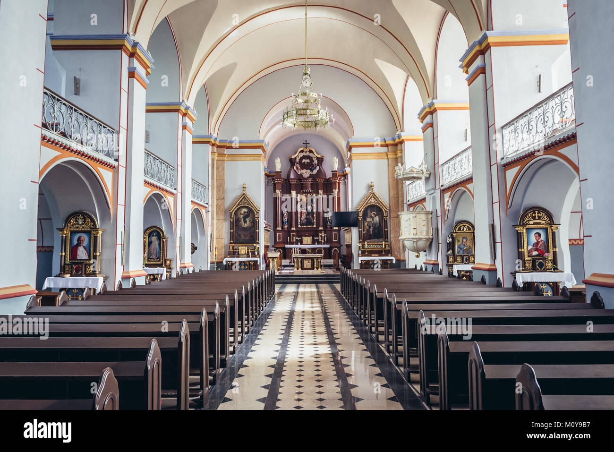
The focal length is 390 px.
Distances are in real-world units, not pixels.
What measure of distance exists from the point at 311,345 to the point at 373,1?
1017 centimetres

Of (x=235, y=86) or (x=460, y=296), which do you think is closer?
(x=460, y=296)

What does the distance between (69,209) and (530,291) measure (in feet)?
26.2

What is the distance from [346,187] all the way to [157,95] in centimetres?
1467

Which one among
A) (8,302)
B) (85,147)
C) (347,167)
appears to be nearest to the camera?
(8,302)

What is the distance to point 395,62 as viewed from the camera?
13.7 m

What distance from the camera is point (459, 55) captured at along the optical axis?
1157cm

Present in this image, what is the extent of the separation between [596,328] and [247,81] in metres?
15.7

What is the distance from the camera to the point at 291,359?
16.7ft

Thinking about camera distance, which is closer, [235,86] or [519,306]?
[519,306]

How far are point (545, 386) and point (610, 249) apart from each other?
2710 millimetres

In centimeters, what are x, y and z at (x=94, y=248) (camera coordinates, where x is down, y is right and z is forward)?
(42, -398, 733)

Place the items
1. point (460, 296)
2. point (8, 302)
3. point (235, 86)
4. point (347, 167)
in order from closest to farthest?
point (8, 302), point (460, 296), point (235, 86), point (347, 167)

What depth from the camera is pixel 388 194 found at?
17.1 metres

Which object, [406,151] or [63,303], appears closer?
[63,303]

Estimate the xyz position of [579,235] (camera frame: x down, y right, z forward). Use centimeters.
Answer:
(24, 664, 952)

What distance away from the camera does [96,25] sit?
7.86 meters

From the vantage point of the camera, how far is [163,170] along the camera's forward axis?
10.9 metres

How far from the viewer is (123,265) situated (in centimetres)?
785

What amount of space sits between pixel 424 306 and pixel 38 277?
8.78m

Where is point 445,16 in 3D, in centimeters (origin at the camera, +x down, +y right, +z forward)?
(-581, 383, 1083)

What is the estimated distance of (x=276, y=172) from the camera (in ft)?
77.5

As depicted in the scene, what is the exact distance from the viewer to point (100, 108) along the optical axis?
784cm
